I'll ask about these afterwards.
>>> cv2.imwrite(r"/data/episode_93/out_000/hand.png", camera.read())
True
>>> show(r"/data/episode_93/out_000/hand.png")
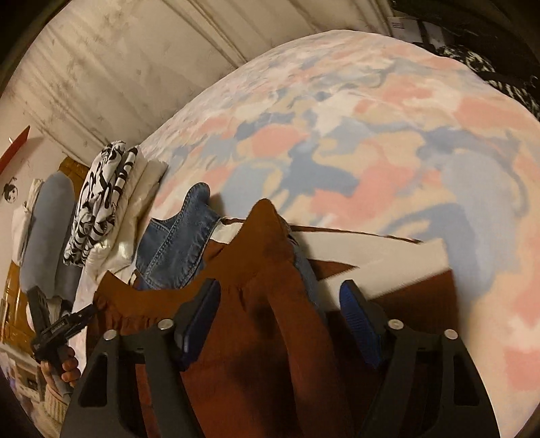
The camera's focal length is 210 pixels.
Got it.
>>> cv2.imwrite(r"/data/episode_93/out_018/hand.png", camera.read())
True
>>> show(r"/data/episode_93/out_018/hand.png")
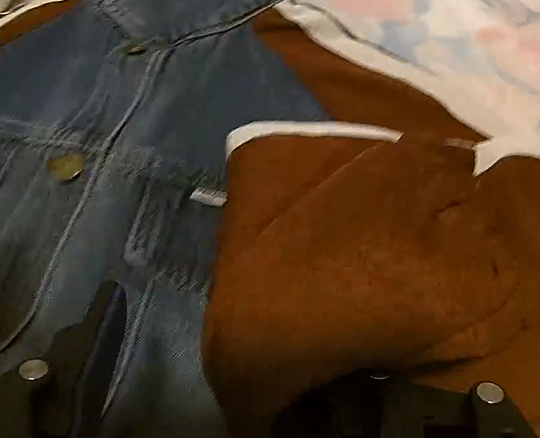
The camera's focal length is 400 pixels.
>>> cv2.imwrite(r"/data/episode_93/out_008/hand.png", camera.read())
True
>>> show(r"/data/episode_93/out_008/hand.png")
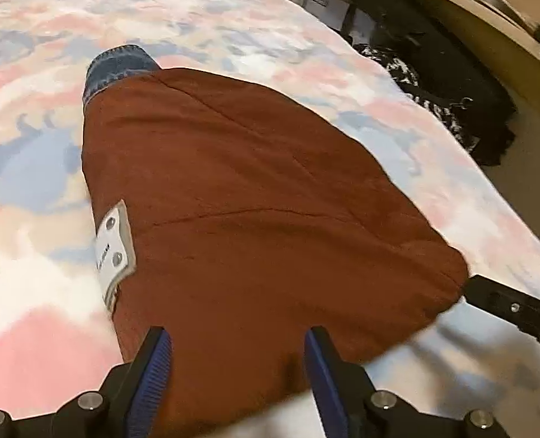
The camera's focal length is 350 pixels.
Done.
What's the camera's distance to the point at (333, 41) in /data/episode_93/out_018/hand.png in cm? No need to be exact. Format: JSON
{"estimate_cm": 29}
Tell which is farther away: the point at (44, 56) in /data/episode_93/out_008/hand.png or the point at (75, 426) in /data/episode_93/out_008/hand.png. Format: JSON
{"estimate": "point at (44, 56) in /data/episode_93/out_008/hand.png"}
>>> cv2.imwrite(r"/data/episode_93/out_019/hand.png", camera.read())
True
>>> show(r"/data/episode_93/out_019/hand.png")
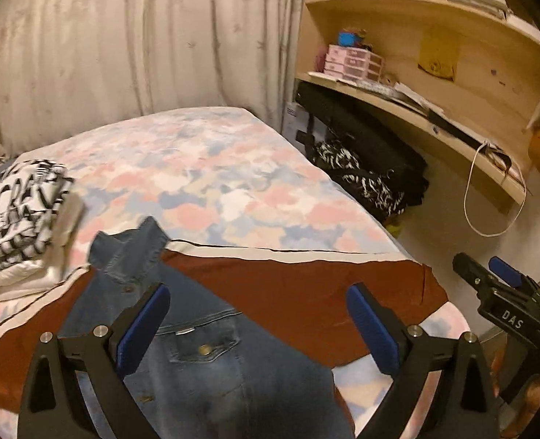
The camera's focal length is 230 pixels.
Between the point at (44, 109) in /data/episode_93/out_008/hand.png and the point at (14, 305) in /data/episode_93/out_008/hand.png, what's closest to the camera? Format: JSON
{"estimate": "point at (14, 305) in /data/episode_93/out_008/hand.png"}
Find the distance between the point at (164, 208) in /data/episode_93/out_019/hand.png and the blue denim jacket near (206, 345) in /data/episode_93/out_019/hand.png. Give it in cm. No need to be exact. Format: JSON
{"estimate_cm": 40}
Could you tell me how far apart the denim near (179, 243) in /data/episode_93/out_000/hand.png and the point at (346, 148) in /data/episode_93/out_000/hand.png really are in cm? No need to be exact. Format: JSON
{"estimate_cm": 27}
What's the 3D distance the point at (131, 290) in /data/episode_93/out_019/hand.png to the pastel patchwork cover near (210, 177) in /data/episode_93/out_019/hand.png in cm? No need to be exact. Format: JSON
{"estimate_cm": 44}
